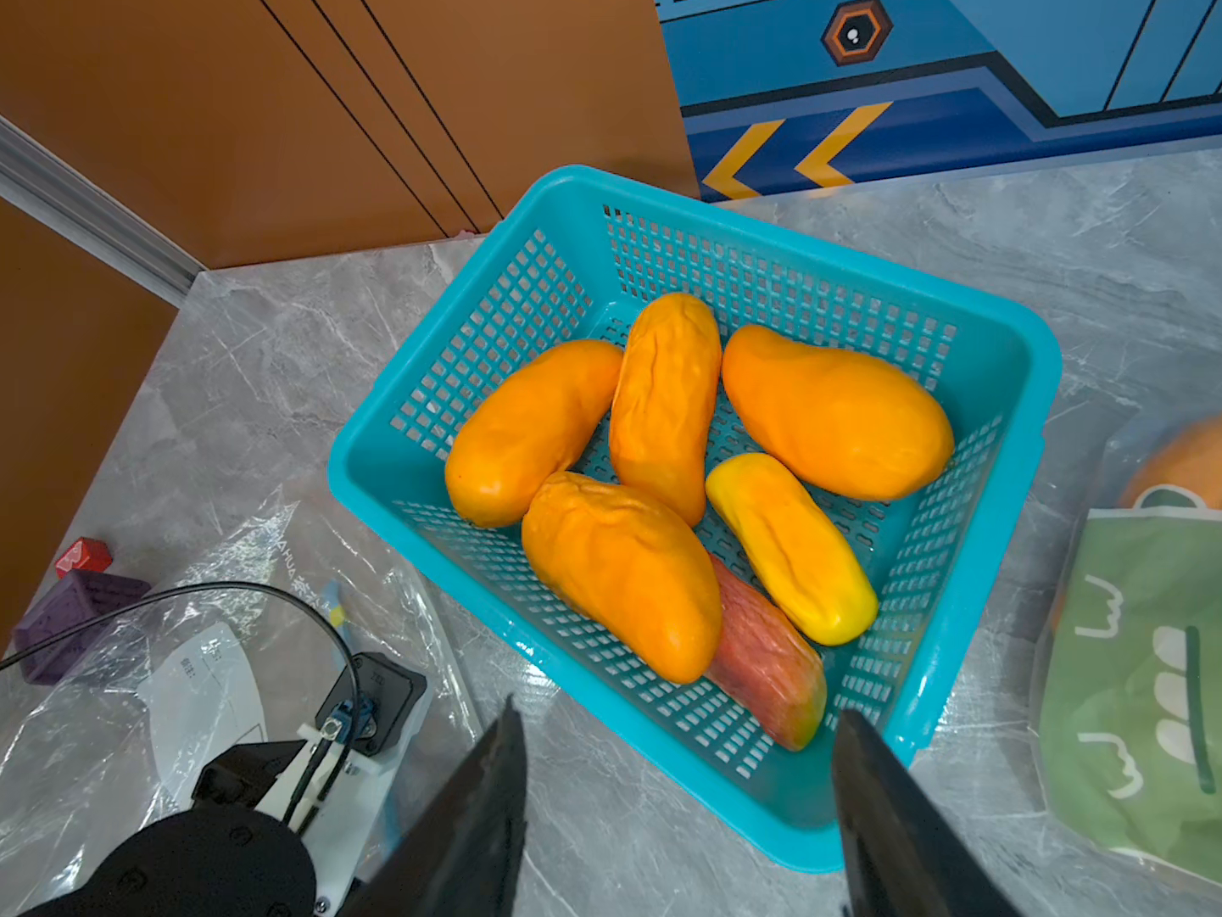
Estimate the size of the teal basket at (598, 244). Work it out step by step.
Actual size ~ 35.5 cm
Edge pixels: (463, 273), (972, 635)
Size in the image = sqrt((972 - 463)**2 + (635 - 273)**2) = 625 px
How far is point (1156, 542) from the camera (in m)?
0.263
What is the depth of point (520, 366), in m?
0.437
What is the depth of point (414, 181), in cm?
54.0
